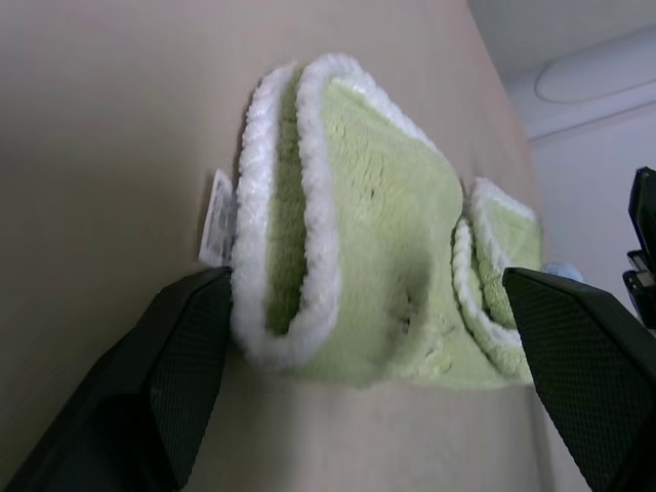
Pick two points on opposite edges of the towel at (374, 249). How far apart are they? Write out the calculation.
True size ≈ 9.8 cm
Endpoints: (374, 82), (374, 380)
Size in the image = 380 - 82 = 298 px
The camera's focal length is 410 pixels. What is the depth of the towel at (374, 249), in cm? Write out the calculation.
Depth = focal length × true size / size in the image = 410 × 9.8 / 298 = 13.5 cm
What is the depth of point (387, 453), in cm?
13.4
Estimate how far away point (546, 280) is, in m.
0.087
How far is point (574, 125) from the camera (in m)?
0.835
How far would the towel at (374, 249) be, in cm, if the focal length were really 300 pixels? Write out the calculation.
Depth = focal length × true size / size in the image = 300 × 9.8 / 298 = 9.9 cm
